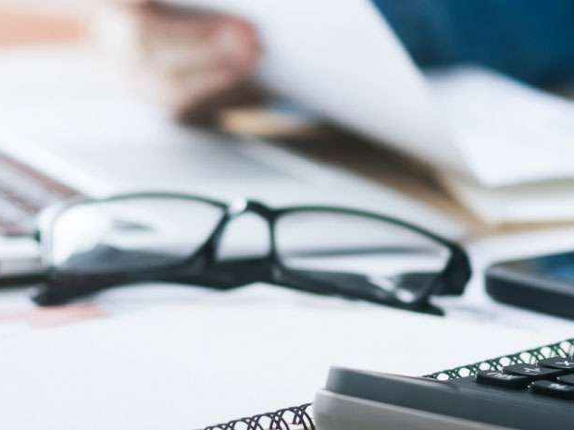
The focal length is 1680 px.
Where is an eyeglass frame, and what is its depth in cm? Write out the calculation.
Location: (212, 242)
Edge pixels: (40, 249), (469, 264)
Size in the image = √((469 − 40)² + (264 − 249)²) = 429 px
Actual size ≈ 13.7 cm
Distance from the camera = focal length × actual size ÷ size in the image = 1680 × 13.7 ÷ 429 = 53.7 cm
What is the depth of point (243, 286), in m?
0.537
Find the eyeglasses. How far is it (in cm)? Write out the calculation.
Location: (284, 257)
Edge pixels: (39, 239), (471, 269)
Size in the image = √((471 − 39)² + (269 − 239)²) = 433 px
Actual size ≈ 14.1 cm
Distance from the camera = focal length × actual size ÷ size in the image = 1680 × 14.1 ÷ 433 = 54.7 cm
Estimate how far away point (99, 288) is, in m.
0.531
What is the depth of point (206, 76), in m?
0.883
